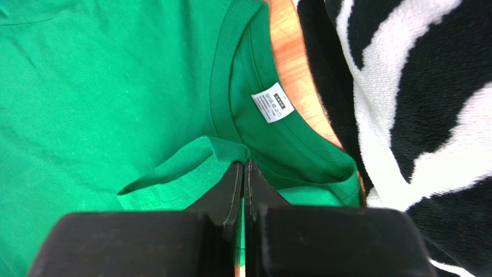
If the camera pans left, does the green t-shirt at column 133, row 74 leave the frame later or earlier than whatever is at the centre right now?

later

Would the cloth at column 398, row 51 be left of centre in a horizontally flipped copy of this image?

yes

